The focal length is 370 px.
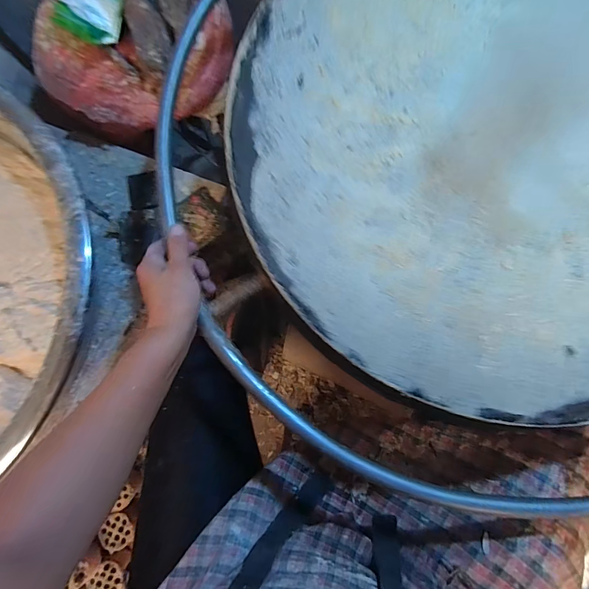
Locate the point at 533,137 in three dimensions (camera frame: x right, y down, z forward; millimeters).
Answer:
(264, -174, 388)

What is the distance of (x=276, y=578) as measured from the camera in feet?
1.214

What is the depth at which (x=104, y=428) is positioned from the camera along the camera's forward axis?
32.5cm

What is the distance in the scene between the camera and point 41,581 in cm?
27.8

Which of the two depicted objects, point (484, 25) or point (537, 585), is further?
point (484, 25)

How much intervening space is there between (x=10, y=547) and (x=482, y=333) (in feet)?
1.365

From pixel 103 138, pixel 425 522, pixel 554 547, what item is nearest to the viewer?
pixel 554 547

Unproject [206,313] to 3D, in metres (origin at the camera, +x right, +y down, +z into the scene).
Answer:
(-0.094, 0.021, 0.406)

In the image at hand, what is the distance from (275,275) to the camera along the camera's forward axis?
0.381m

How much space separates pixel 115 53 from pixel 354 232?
501 mm

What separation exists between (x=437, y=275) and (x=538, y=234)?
0.116 m

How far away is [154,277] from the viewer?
0.386m

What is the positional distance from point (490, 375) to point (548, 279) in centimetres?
11.9

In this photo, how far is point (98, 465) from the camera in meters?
0.321

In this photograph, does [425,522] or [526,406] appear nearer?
[526,406]

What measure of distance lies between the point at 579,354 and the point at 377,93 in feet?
1.146

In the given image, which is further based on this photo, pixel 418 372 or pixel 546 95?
pixel 546 95

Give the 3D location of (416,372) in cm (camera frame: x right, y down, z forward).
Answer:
(12.2, 7.7, 35.7)

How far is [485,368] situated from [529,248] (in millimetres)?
134

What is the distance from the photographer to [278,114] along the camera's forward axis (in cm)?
41.0

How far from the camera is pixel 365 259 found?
378 mm

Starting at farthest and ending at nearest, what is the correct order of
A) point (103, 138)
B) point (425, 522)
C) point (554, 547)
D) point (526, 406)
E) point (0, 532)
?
1. point (103, 138)
2. point (425, 522)
3. point (554, 547)
4. point (526, 406)
5. point (0, 532)

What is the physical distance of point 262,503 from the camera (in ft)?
1.554
